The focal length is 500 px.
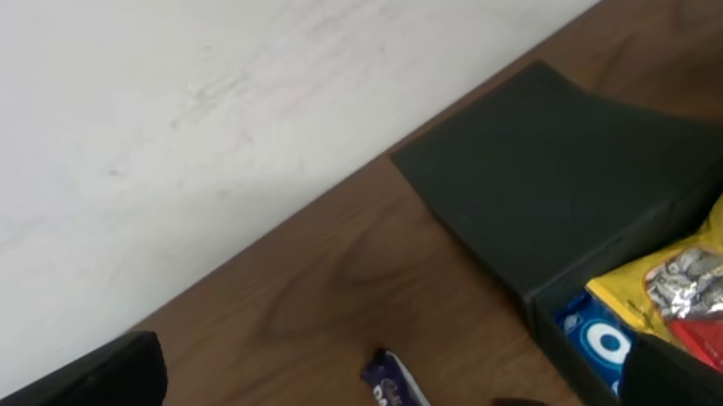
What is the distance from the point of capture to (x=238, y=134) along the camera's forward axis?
1.579 ft

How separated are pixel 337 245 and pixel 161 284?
200mm

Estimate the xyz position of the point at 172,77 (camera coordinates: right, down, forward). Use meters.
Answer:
(-0.157, -0.105, 0.419)

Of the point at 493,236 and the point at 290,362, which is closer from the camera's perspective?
the point at 493,236

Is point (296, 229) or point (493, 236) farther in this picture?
point (296, 229)

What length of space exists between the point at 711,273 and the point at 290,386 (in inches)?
13.04

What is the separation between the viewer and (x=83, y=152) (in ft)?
1.38

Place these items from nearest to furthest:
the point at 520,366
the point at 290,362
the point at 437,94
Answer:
the point at 520,366 < the point at 290,362 < the point at 437,94

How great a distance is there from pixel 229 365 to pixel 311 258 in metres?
0.12

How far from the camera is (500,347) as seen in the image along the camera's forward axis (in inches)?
15.33

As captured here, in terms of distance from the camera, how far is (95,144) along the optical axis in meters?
0.42

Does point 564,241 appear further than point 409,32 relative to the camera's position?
No

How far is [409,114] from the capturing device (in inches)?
22.34

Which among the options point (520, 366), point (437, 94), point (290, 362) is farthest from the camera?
point (437, 94)

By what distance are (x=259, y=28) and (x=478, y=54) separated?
0.857 feet

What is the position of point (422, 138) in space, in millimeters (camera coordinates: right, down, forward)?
(65, -70, 531)

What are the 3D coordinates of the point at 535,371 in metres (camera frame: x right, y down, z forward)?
(0.131, 0.126, 0.371)

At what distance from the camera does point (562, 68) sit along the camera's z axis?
0.52 metres

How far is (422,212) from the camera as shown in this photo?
0.48 metres

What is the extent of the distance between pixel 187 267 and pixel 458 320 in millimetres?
300

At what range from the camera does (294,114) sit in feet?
1.64

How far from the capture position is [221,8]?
405 millimetres

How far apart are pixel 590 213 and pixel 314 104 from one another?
0.931 feet
